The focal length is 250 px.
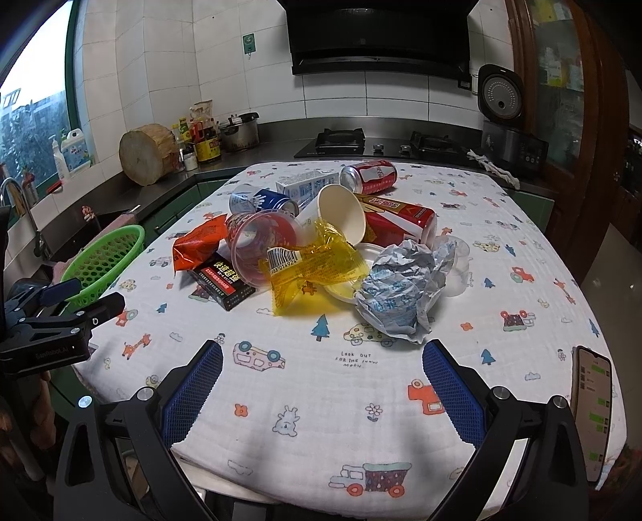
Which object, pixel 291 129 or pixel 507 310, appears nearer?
pixel 507 310

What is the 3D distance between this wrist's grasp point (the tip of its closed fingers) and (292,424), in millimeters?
93

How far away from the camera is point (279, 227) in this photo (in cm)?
27.8

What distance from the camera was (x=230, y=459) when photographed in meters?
0.142

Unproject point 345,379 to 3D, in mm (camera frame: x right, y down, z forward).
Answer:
(22, 90, 196)

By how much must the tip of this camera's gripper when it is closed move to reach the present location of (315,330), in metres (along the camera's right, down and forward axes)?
(-0.005, 0.020, 0.110)

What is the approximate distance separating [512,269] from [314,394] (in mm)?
310

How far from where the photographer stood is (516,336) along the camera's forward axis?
19.6cm

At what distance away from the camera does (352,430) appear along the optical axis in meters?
0.159

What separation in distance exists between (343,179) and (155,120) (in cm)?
110.3

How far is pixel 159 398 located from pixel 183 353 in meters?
0.188

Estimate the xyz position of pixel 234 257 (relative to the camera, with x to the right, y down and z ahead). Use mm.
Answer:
(-93, -17, 260)

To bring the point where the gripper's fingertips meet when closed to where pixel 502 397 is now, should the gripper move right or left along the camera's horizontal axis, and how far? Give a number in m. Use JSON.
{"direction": "right", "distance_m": 0.061}

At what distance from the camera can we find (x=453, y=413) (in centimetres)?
7.3

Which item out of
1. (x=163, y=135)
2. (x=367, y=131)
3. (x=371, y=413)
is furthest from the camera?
(x=367, y=131)

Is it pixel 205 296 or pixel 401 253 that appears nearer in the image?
pixel 401 253

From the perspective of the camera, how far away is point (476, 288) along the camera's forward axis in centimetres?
25.8

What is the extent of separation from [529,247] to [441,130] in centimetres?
105.1

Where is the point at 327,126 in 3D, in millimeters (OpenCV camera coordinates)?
(41, -785, 1156)

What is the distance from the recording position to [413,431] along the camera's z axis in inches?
5.95

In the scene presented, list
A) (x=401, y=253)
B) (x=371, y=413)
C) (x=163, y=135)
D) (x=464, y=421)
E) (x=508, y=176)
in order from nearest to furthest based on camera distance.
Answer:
(x=464, y=421) < (x=371, y=413) < (x=401, y=253) < (x=508, y=176) < (x=163, y=135)

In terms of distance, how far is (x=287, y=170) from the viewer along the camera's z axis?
683 mm

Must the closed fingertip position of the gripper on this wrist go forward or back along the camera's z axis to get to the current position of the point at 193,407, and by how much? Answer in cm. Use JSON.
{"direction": "back", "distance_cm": 5.3}

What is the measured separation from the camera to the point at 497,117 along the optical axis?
75.2 cm

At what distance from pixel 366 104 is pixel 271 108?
524 millimetres

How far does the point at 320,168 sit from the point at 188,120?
3.116ft

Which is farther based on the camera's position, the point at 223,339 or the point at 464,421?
the point at 223,339
